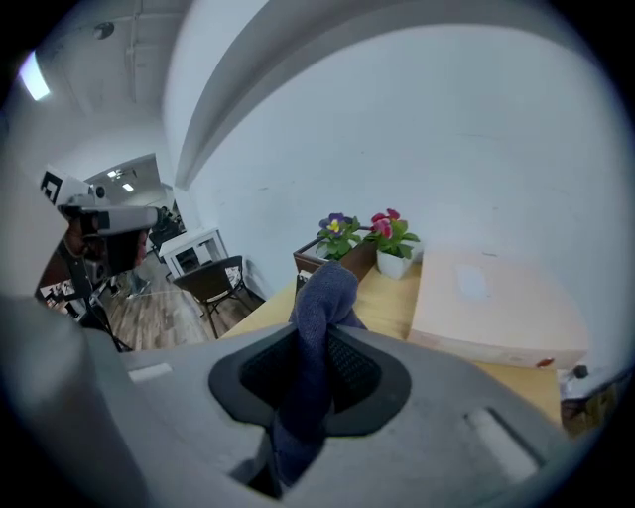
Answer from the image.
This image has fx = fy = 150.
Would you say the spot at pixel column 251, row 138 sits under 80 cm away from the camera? Yes
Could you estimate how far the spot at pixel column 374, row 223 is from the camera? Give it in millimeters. 312 mm
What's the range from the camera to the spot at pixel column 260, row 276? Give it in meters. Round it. 1.09 m
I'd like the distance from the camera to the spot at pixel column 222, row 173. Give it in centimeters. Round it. 81 cm
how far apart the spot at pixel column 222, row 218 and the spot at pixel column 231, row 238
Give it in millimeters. 183 mm
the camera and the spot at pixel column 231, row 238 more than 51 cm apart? Yes
